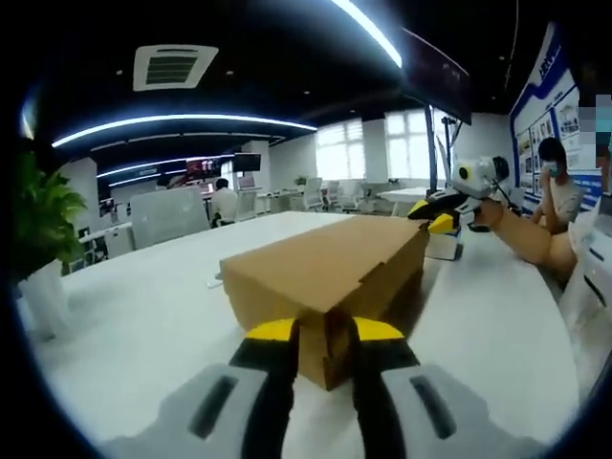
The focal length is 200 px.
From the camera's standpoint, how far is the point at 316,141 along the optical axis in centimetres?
529.6

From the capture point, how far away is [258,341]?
82 mm

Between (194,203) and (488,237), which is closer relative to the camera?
(488,237)

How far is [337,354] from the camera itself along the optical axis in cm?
12.5

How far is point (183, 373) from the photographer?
0.446 feet

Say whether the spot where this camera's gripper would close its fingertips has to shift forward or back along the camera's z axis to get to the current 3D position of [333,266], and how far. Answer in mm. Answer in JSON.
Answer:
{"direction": "forward", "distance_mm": 38}

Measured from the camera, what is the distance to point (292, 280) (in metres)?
0.145

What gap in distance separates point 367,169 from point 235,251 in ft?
15.334

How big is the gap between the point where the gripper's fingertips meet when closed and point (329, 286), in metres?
0.018

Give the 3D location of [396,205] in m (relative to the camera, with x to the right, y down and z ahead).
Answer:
(0.870, -0.305, 2.158)

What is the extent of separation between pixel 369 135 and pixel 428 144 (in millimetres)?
4236

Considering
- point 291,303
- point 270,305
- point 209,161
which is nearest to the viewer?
point 291,303

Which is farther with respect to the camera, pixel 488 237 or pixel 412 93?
pixel 412 93

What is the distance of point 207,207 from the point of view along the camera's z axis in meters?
3.007

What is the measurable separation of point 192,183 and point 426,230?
347.6 centimetres

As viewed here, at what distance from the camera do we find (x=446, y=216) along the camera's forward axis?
0.281 meters

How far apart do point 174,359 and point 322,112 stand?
187.67 inches

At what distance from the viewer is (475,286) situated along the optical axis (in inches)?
10.03

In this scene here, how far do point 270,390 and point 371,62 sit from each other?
340.6 centimetres

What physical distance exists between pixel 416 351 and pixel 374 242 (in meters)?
0.131

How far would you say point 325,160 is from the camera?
5.358 meters

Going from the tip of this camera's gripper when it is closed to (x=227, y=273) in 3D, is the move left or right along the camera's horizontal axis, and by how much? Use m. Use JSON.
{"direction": "left", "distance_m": 0.093}

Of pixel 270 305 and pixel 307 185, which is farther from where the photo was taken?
pixel 307 185

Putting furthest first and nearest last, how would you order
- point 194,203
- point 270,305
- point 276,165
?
1. point 276,165
2. point 194,203
3. point 270,305

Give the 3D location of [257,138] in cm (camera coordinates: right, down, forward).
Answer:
(-190.6, -287.8, 548.9)

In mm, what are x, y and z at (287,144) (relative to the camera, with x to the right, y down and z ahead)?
(-1018, -2733, 5843)

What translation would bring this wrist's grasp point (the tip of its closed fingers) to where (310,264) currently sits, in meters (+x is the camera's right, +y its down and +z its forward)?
(-0.005, -0.023, 0.045)
